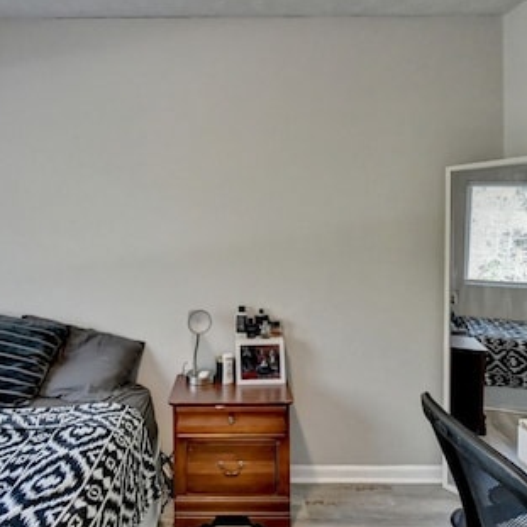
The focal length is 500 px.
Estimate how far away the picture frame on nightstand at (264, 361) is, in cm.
269.1
